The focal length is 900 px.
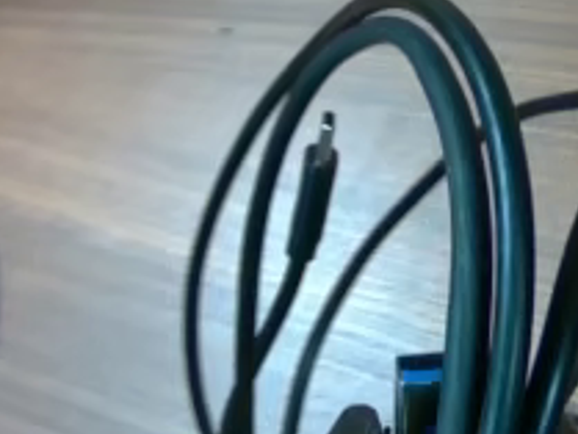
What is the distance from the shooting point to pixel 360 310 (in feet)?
1.256

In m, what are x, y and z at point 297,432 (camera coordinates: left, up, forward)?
(-0.005, -0.085, 0.372)

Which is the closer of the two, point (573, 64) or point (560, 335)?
point (560, 335)

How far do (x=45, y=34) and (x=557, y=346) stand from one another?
54.0cm

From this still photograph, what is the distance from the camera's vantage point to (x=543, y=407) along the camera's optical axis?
0.076m

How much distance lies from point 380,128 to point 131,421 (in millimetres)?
167

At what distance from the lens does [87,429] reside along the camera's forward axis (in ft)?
1.392

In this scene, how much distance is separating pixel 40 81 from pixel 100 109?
0.193ft

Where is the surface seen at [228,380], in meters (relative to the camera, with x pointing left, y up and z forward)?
(0.023, -0.068, 0.400)

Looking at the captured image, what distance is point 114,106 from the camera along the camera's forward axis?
51.4 cm

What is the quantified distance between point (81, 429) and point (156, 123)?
158 mm

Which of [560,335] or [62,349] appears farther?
[62,349]

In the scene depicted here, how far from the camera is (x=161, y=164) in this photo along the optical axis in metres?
0.477

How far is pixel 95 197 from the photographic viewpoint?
1.606 feet

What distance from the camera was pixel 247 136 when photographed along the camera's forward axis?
1.453 ft

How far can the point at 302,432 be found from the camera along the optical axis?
14.62 inches

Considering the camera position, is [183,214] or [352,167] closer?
[352,167]

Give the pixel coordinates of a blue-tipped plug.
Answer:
(416, 391)
